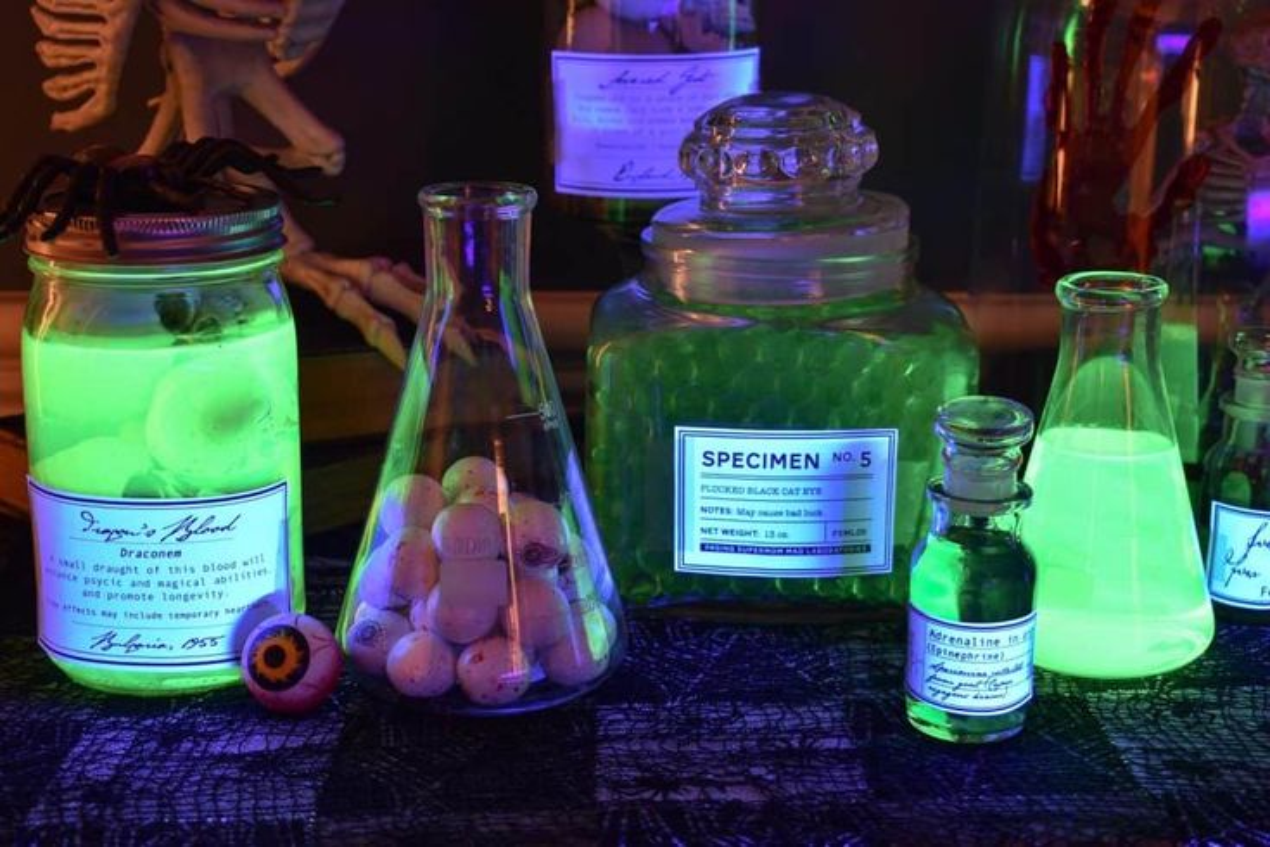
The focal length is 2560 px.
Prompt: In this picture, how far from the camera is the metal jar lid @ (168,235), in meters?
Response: 0.883 meters

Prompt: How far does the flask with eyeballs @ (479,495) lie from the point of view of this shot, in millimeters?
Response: 913 millimeters

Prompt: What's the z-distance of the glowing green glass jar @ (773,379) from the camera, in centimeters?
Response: 95.4 centimeters

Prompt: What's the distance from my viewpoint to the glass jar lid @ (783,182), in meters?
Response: 0.963 meters

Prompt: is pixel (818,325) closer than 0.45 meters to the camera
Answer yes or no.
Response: no

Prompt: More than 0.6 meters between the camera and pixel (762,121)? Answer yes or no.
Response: yes

